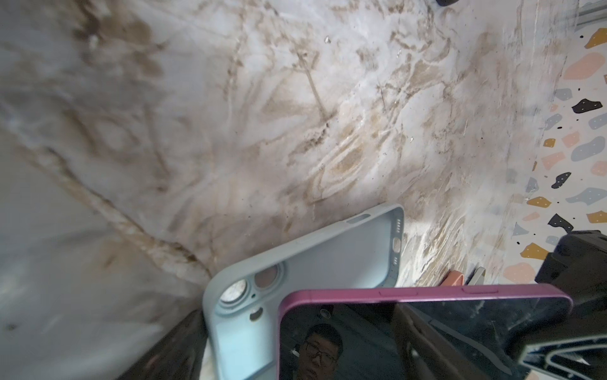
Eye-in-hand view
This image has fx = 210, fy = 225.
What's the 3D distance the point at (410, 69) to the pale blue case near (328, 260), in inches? Just about 5 inches.
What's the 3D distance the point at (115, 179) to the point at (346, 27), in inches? Just about 5 inches.
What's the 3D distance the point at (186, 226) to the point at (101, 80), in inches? Just about 2 inches.
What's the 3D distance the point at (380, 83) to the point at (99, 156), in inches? Just about 6 inches.
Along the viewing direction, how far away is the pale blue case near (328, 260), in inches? Roughly 5 inches.
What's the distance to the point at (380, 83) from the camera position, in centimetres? Roughly 14 centimetres from the viewpoint.
